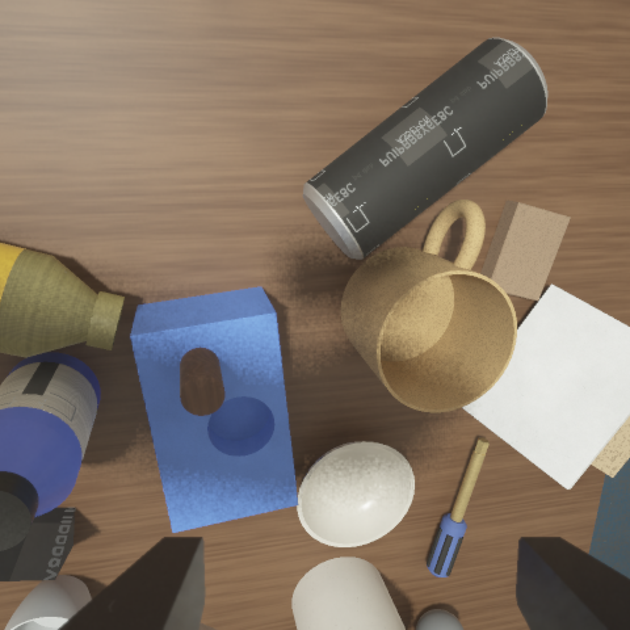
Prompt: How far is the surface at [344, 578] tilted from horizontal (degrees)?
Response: 90

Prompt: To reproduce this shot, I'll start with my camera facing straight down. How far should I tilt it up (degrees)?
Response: 23

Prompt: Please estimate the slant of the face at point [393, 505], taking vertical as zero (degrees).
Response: 32

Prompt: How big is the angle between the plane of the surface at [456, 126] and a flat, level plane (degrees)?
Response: 15

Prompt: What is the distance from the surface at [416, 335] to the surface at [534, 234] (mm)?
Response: 99

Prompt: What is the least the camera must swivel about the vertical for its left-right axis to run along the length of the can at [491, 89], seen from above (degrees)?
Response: 36

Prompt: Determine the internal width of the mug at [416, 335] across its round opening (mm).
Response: 78

